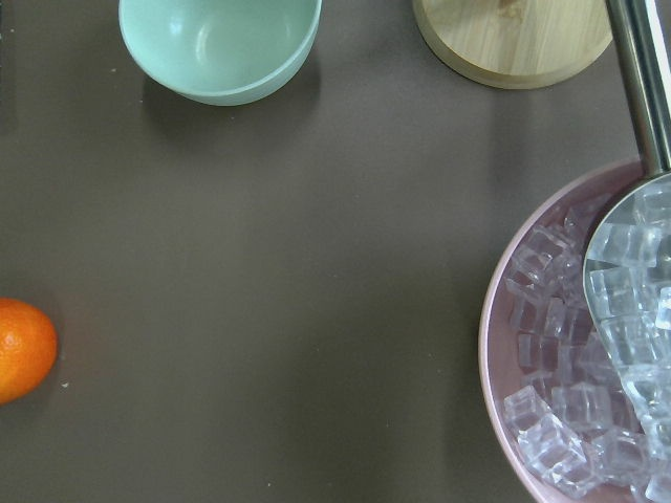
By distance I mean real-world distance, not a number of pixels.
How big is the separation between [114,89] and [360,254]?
23.0 cm

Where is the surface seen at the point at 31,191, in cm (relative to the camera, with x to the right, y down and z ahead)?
(-23.2, -4.5, 36.9)

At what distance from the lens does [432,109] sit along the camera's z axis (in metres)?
0.353

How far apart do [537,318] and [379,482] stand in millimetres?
148

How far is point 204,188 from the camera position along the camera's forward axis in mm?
358

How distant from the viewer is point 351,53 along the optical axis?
14.35 inches

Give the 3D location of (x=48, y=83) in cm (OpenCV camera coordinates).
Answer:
(-22.7, -13.2, 38.1)

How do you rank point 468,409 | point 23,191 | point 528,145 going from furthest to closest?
point 23,191
point 528,145
point 468,409

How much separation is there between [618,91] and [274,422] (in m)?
0.334

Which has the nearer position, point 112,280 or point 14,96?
point 112,280

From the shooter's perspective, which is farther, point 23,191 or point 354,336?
point 23,191

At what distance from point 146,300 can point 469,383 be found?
233 mm

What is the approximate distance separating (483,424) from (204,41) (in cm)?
34.1

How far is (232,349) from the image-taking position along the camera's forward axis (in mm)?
339

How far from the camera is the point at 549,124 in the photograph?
0.344 metres

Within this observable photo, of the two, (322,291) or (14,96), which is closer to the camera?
(322,291)

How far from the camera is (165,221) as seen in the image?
1.169 feet

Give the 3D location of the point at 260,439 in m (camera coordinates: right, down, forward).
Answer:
(-0.052, 0.129, 0.328)

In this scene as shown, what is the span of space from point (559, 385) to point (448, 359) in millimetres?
72

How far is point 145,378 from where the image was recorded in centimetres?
34.1

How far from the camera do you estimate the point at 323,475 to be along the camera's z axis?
32.2 cm

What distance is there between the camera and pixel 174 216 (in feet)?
1.169

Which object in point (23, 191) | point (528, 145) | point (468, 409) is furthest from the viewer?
point (23, 191)
